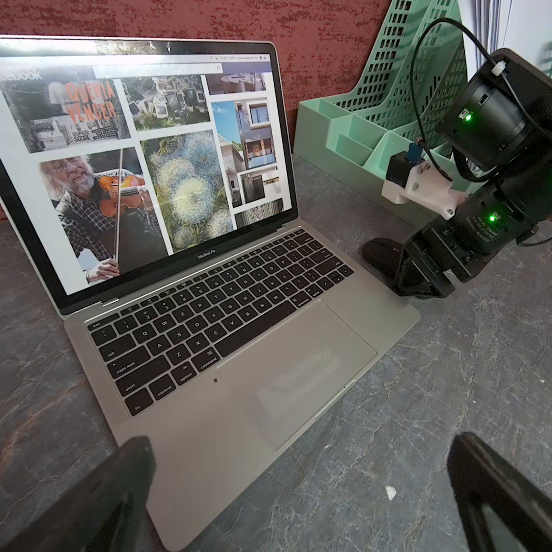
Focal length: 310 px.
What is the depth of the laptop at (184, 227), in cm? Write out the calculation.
True size ≈ 30.3 cm
Opposite edges: (48, 294), (293, 174)
Size in pixels = sqrt((293 - 48)^2 + (294 - 174)^2) = 273 px
Depth = focal length * true size / size in pixels = 310 * 30.3 / 273 = 34.4 cm
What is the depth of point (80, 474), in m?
0.217
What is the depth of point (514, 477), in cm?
7.3
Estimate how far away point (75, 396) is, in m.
0.252
